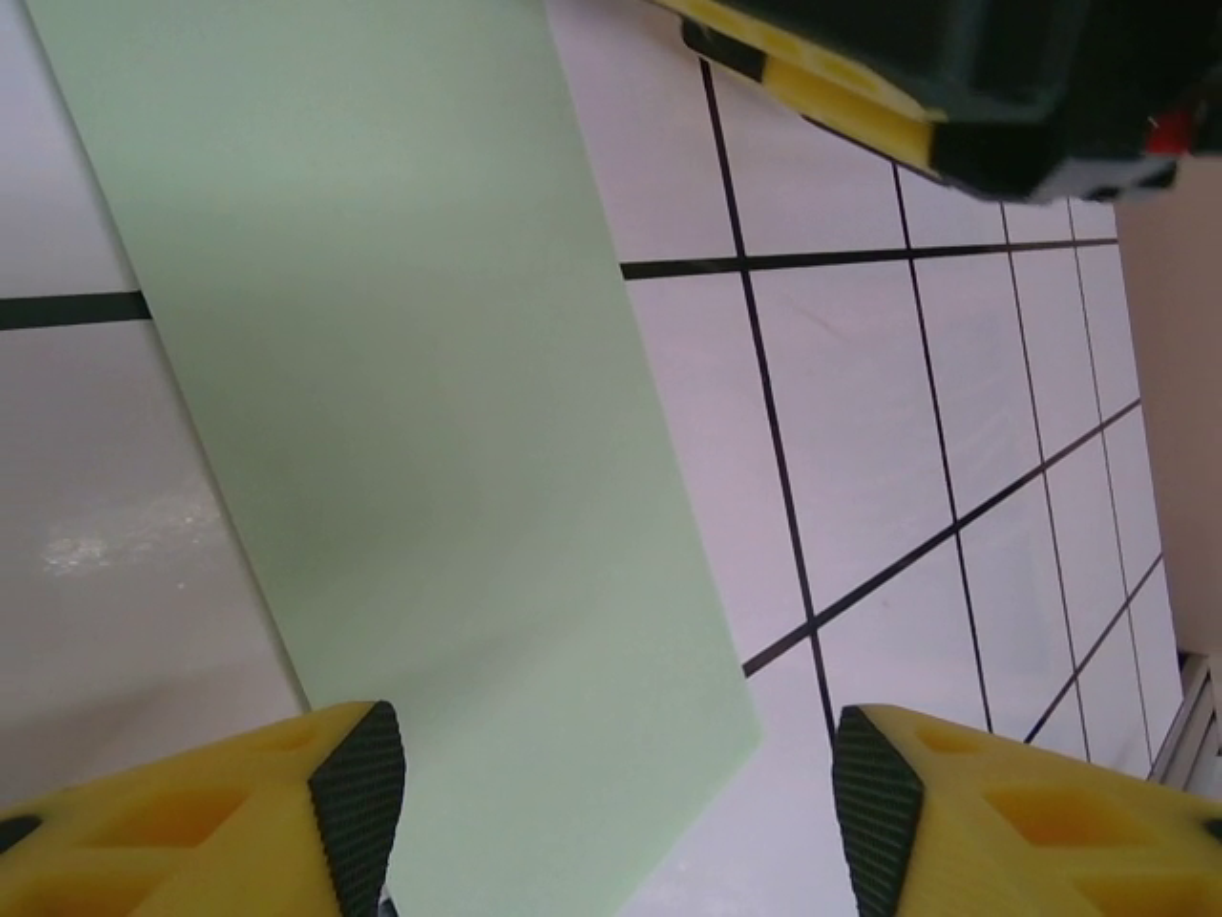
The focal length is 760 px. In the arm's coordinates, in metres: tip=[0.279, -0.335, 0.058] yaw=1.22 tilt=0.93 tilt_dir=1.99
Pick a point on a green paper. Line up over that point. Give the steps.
Green paper: pixel (350, 190)
Where the gripper would land: (419, 690)
Gap right in the image ≈ -0.018 m
Gap up in the image ≈ 0.084 m
Image right, in the arm's axes = (cos(yaw), sin(yaw)) = (cos(1.22), sin(1.22)) = (0.344, 0.939)
Image up, in the arm's axes = (-sin(yaw), cos(yaw)) = (-0.939, 0.344)
Move = gap right × image right + gap up × image up = -0.018 × (0.344, 0.939) + 0.084 × (-0.939, 0.344) = (-0.085, 0.012) m
Goal = tip + move = (0.279, -0.335) + (-0.085, 0.012) = (0.194, -0.323) m
Length of the move = √((-0.085)² + 0.012²) = 0.086 m
Lined up to begin with (within 0.02 m)? 0.086 ≥ 0.02, so no
